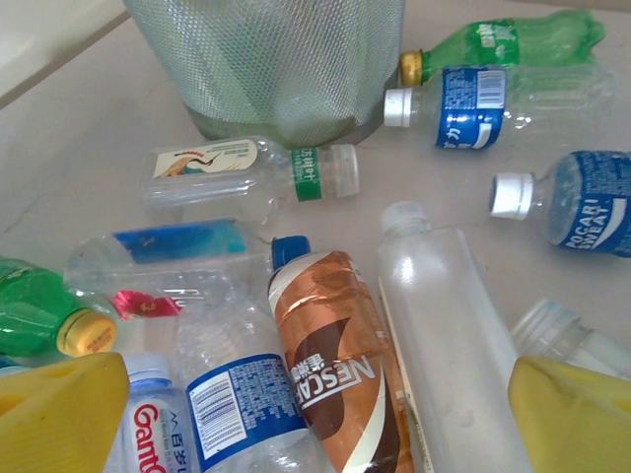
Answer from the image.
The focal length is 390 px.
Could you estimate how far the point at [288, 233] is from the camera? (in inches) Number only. 12.2
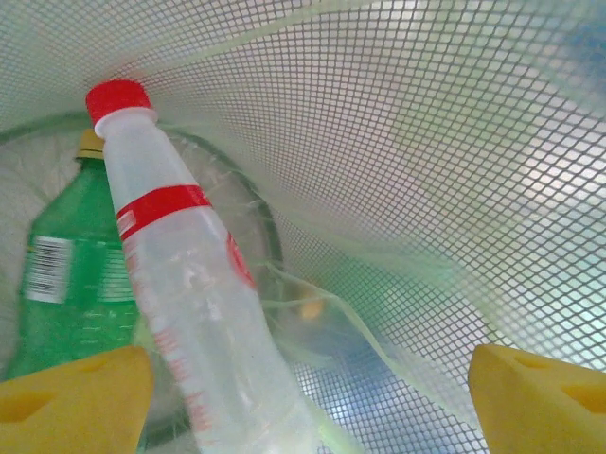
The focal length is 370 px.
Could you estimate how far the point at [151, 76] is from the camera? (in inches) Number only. 6.9
